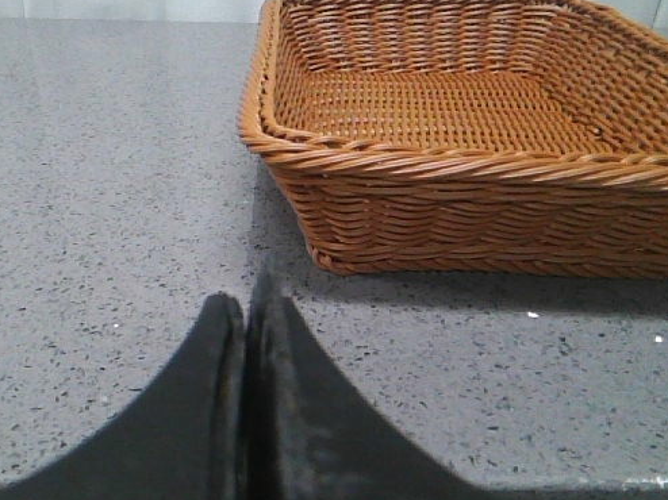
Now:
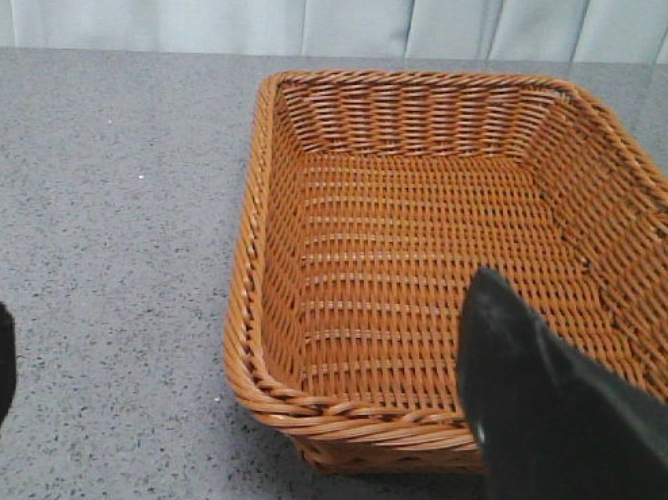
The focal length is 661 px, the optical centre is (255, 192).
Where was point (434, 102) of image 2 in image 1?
[438, 20]
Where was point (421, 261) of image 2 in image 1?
[431, 132]
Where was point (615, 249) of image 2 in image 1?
[628, 111]
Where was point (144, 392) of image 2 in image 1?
[153, 225]
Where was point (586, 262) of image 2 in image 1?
[598, 132]
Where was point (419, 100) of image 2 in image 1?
[424, 18]
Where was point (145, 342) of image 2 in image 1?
[154, 194]
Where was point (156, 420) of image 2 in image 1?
[166, 242]
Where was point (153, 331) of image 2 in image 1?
[162, 187]
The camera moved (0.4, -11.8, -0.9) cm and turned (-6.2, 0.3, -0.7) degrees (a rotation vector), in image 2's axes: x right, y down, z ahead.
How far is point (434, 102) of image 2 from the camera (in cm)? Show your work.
Match in image 1: (438, 20)
Lens distortion: small
With the camera's turn undone = (438, 20) rotated by (6.2, -0.3, 0.7) degrees = (443, -56)
Parallax in y = -56 - 102 = -158 px
Pixels from centre = -56 - 192 = -248 px
Depth = (focal length × move down - pixels from centre × move ahead) / parallax = (661 × (-11.8) - (-248) × (-0.9)) / (-158) = (-7799.8 - 223.2) / (-158) = -8023 / (-158) = 50.8 cm
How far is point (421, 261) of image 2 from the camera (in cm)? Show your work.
Match in image 1: (431, 132)
Lens distortion: small
With the camera's turn undone = (431, 132) rotated by (6.2, -0.3, 0.7) degrees = (431, 61)
Parallax in y = 61 - 261 = -200 px
Pixels from centre = 61 - 192 = -131 px
Depth = (focal length × move down - pixels from centre × move ahead) / parallax = (661 × (-11.8) - (-131) × (-0.9)) / (-200) = (-7799.8 - 117.9) / (-200) = -7917.7 / (-200) = 39.6 cm
